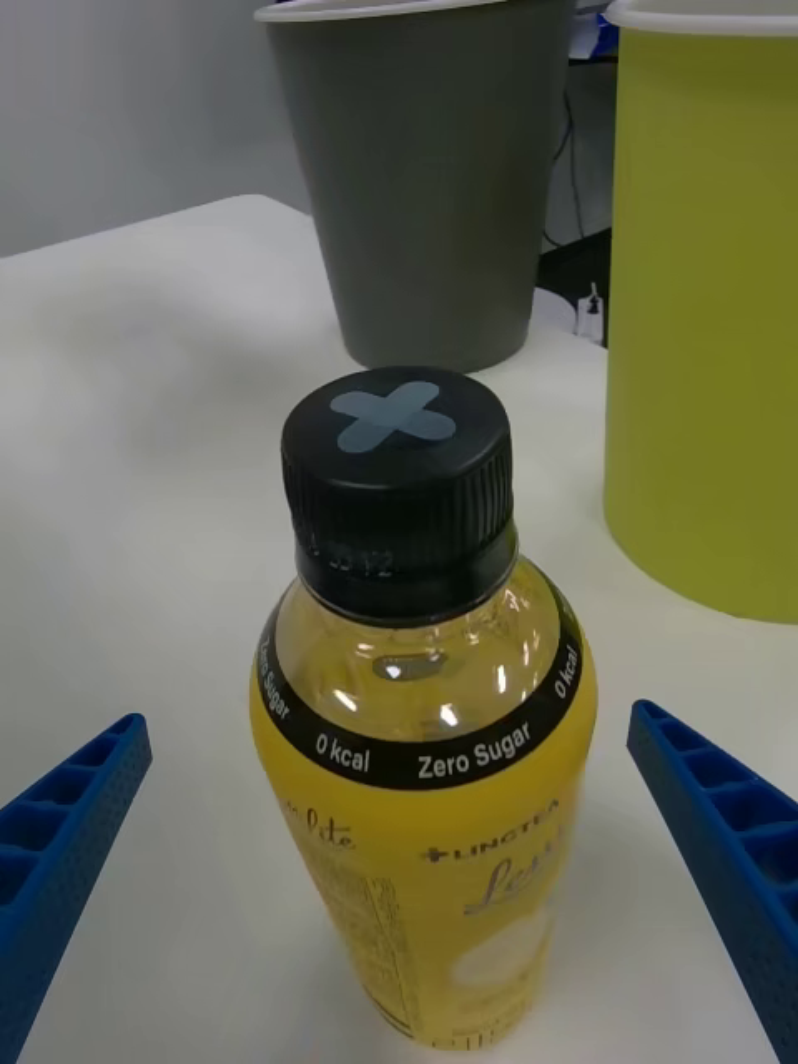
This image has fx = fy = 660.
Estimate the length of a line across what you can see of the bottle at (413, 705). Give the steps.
Real span ≈ 5.6 cm
Edges: (252, 685), (591, 728)
Apparent span = √((591 - 252)² + (728 - 685)²) = 342 px
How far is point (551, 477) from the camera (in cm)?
40.5
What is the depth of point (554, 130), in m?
0.419
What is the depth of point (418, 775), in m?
0.093
